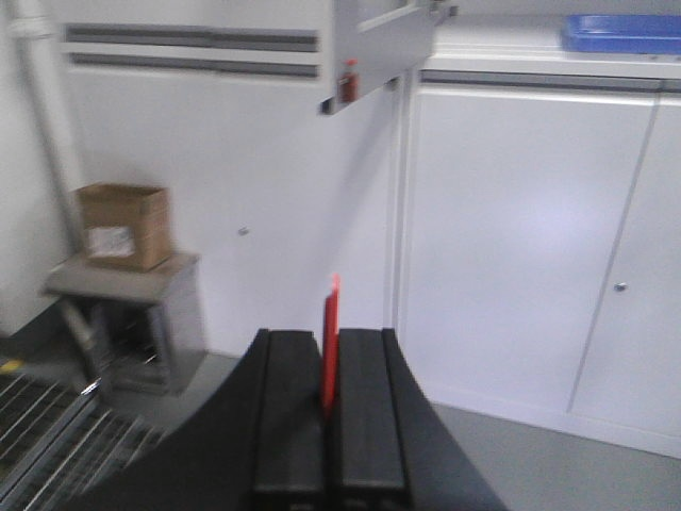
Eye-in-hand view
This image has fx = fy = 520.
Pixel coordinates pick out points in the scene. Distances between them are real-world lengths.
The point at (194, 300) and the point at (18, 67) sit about 76 cm from each other.
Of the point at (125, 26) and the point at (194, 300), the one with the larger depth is the point at (194, 300).
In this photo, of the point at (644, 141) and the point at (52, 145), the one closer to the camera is the point at (644, 141).
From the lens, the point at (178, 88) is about 121 cm away.
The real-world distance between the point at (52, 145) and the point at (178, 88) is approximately 46 cm.
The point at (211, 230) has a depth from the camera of 138 cm.
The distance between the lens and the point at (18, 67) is 138 cm.
